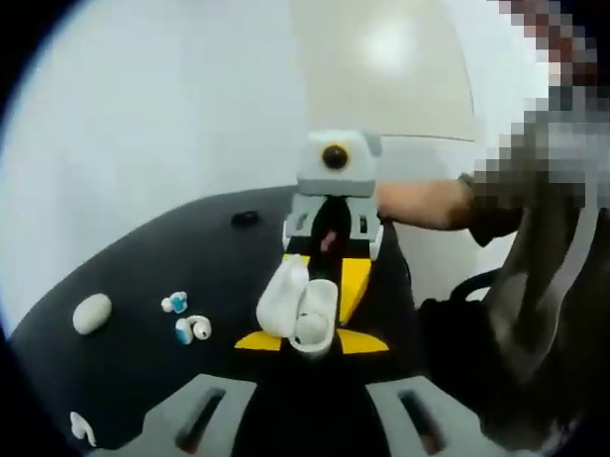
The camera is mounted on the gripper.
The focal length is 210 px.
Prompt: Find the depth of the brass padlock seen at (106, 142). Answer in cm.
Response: no brass padlock in this image

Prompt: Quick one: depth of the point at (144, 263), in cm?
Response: 25.6cm

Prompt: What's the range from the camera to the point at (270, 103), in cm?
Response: 63.1cm

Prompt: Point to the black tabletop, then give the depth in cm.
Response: (138, 256), 28.7cm

